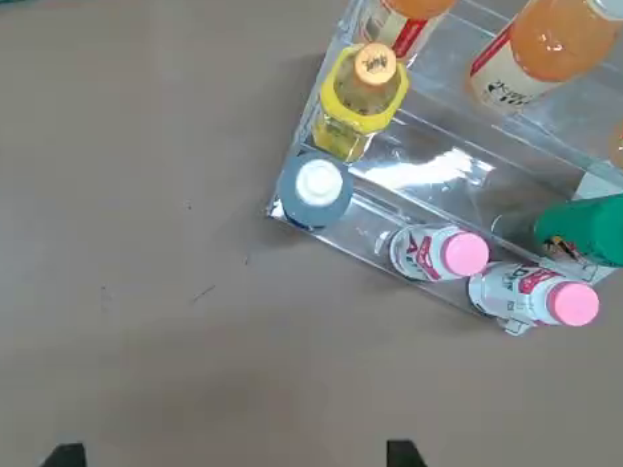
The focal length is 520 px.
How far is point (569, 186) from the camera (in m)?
0.568
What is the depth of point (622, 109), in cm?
45.2
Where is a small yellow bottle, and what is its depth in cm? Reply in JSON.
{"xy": [364, 89], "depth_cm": 35.7}
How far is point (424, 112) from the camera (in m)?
0.520
